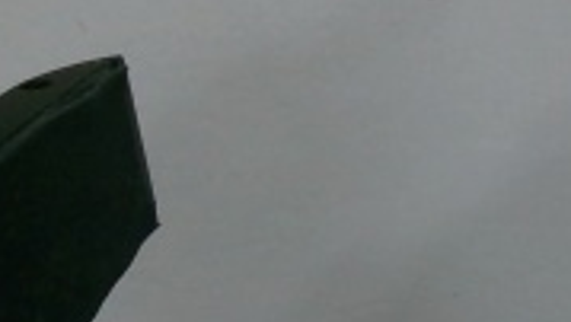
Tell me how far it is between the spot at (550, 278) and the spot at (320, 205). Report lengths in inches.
2.2
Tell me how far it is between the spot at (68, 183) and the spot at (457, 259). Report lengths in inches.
3.8
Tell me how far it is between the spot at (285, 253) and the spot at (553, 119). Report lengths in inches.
2.9
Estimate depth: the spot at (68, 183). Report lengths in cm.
8.4
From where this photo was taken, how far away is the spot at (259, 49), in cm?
19.0
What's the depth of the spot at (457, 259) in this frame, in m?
0.155
